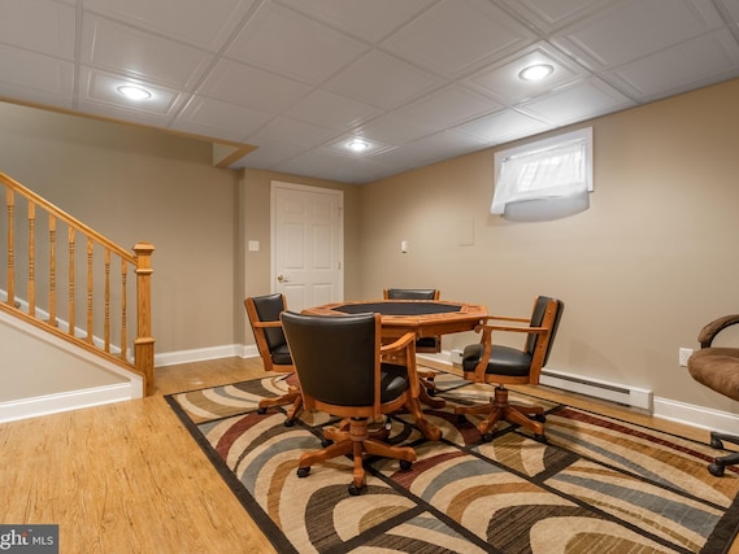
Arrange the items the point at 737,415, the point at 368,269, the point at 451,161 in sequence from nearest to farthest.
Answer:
the point at 737,415 → the point at 451,161 → the point at 368,269

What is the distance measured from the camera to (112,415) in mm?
2821

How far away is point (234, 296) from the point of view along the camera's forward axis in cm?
483

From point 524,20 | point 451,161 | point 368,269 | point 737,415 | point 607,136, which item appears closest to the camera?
point 524,20

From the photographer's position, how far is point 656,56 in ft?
6.88

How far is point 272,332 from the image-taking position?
2686mm

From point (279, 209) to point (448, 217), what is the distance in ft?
6.93

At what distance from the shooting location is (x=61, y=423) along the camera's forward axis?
106 inches

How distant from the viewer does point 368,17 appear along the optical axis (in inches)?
72.8

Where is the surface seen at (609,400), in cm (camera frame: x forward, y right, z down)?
(288, 186, 95)

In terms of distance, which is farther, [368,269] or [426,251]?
[368,269]

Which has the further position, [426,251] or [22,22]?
[426,251]

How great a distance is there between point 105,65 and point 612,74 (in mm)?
3044

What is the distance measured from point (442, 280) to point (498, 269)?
746 mm

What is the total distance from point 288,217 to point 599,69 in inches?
143

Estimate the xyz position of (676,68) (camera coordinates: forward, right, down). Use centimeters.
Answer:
(221, 183, -125)

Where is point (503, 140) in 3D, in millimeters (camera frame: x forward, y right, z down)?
(3551, 1261, -1282)

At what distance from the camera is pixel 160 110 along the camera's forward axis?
9.73ft

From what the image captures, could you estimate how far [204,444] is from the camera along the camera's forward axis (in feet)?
7.69

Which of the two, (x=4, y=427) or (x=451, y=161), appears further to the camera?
(x=451, y=161)

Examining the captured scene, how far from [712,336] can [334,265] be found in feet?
13.5

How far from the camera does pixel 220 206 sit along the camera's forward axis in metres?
4.71

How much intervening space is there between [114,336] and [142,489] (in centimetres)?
277
